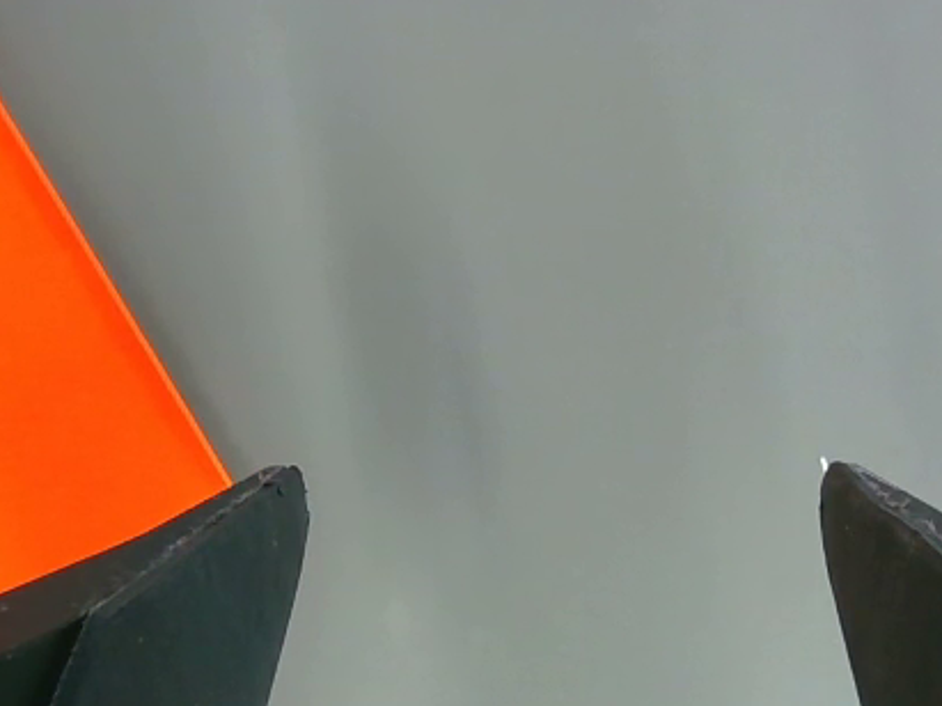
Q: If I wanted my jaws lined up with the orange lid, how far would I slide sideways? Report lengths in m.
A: left by 0.166 m
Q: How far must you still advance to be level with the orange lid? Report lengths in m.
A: 0.075 m
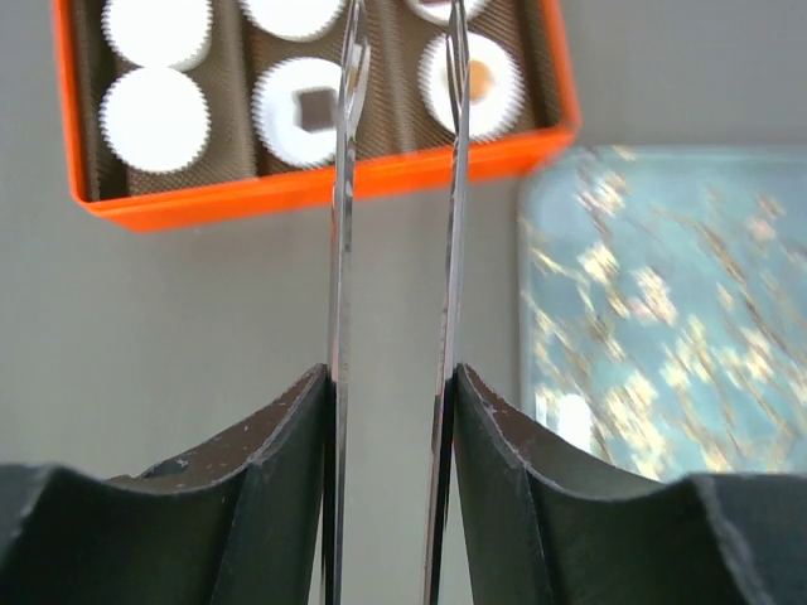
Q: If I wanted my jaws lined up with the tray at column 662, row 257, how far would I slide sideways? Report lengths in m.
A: right by 0.190 m
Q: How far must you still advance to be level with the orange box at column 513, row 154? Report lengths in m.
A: 0.206 m
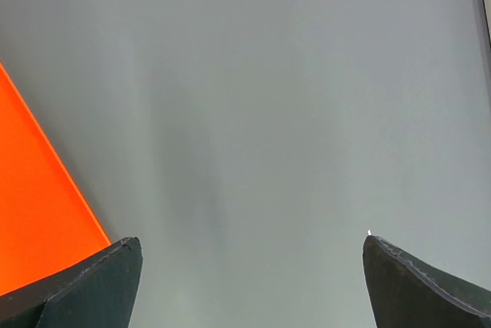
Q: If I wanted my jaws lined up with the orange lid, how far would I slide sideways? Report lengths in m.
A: left by 0.161 m
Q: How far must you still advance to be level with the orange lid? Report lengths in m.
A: 0.071 m
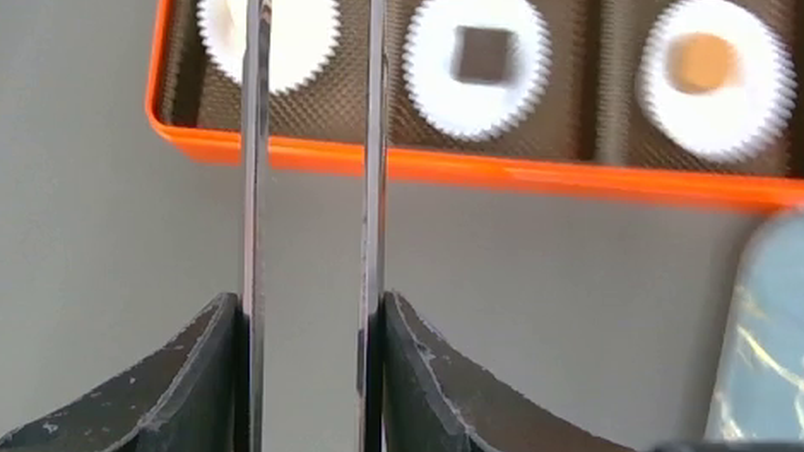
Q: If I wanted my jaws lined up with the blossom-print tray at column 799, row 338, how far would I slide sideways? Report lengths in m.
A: right by 0.235 m
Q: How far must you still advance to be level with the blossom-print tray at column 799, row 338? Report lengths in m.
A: 0.081 m
